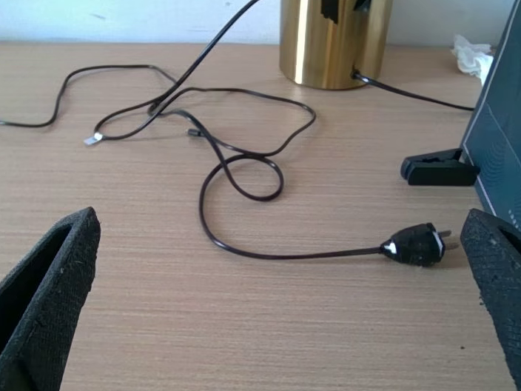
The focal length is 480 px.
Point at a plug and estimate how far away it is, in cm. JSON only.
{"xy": [417, 246], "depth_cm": 34.9}
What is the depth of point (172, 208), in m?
0.41
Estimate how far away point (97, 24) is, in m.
0.62
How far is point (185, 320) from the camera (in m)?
0.33
